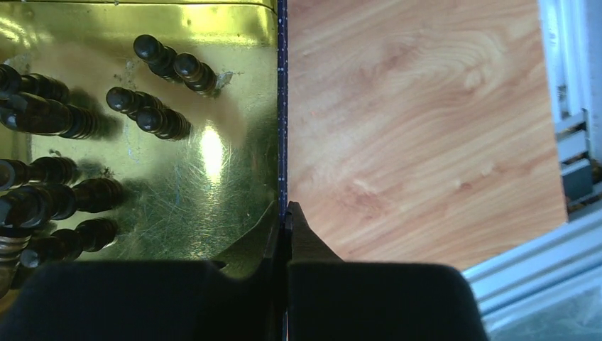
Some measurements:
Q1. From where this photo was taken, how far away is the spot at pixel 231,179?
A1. 17.7 cm

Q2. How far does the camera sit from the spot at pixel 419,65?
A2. 20.6 cm

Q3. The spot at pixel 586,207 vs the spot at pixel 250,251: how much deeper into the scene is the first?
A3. 19.4 cm

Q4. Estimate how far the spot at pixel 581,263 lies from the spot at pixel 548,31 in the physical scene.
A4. 22.8 cm

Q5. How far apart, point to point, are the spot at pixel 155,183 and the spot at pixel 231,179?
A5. 4.5 cm

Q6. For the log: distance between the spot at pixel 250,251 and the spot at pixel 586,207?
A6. 33.9 cm

